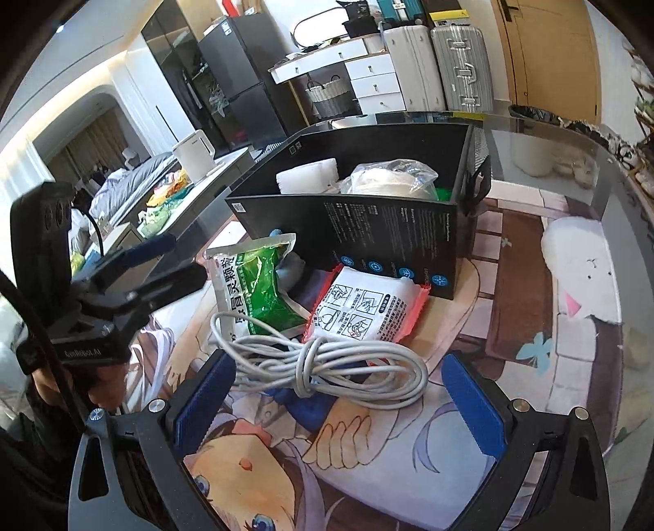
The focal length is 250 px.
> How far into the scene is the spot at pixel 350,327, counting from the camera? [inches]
5.3 inches
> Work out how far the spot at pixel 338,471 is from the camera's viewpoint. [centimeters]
10.8 centimeters
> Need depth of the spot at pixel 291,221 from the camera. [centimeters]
16.6 centimeters
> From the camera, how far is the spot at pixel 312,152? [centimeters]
24.3 centimeters
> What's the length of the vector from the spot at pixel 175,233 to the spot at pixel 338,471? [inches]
36.7 inches
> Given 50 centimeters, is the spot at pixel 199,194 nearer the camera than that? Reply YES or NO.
NO
